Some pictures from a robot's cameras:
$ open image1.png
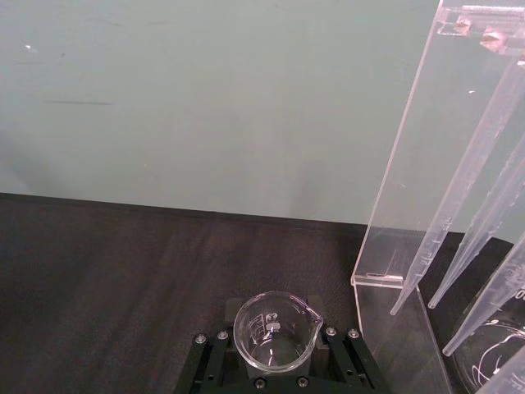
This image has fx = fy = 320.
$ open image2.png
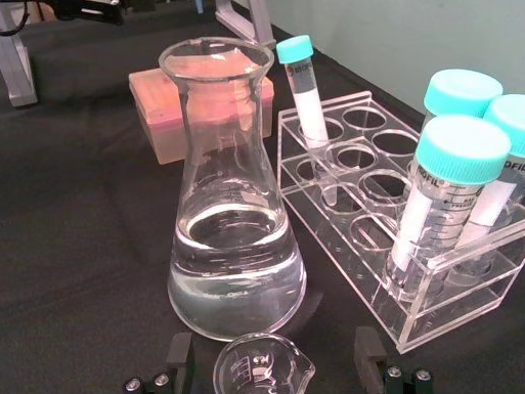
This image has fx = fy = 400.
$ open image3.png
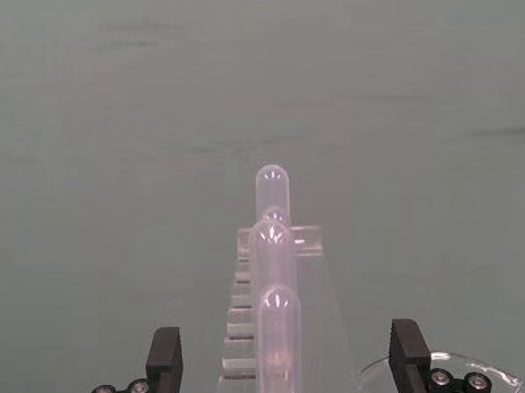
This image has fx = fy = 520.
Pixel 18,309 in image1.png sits 218 mm from the camera.
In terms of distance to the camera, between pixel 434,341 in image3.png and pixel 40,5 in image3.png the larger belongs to pixel 434,341 in image3.png.
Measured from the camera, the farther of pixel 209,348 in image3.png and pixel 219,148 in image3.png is pixel 209,348 in image3.png.
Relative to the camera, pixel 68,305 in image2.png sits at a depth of 248 mm.
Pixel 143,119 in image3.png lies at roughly 591 mm from the camera.
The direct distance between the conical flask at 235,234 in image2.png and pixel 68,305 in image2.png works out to 129 mm.
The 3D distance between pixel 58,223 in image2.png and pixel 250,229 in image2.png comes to 182 mm.
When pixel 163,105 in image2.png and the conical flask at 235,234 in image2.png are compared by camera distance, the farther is pixel 163,105 in image2.png.
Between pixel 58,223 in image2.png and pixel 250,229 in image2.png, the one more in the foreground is pixel 250,229 in image2.png.
